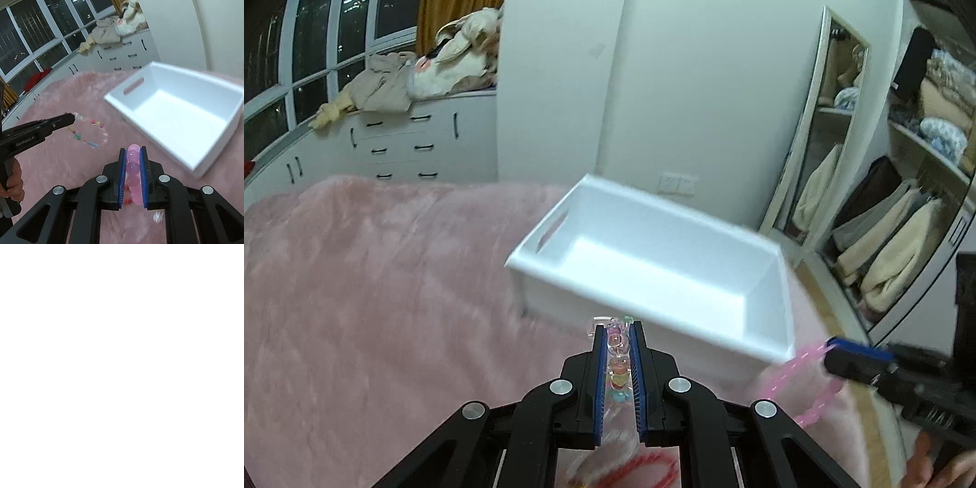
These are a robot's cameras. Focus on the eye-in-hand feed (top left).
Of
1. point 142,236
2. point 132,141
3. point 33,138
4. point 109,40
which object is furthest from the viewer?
point 109,40

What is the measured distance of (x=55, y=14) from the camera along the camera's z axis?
6.442ft

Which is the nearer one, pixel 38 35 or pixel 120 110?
pixel 120 110

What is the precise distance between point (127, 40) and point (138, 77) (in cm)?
130.9

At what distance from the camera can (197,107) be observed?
0.326m

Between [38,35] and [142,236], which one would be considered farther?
[38,35]

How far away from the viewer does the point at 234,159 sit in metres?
0.194

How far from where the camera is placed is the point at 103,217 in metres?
0.249

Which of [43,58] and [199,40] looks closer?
[199,40]

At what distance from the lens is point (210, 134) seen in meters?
0.265

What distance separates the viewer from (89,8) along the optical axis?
1902mm

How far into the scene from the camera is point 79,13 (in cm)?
211.2

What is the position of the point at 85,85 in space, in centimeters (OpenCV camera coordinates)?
(-20.6, -20.3, 75.9)

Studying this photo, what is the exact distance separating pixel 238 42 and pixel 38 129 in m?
1.153

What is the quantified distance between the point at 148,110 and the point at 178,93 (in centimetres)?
10.3

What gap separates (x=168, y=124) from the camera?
13.41 inches

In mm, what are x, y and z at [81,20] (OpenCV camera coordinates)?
(-875, -2048, 2265)

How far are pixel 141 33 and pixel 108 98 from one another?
1258mm

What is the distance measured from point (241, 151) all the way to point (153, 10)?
0.979 meters

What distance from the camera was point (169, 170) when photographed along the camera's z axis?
261 millimetres

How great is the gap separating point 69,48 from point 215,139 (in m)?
2.917

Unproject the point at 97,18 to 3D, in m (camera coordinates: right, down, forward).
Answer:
(-0.480, -1.830, 1.992)

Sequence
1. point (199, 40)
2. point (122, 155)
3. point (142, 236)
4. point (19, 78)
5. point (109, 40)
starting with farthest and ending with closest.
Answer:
point (19, 78), point (109, 40), point (199, 40), point (142, 236), point (122, 155)
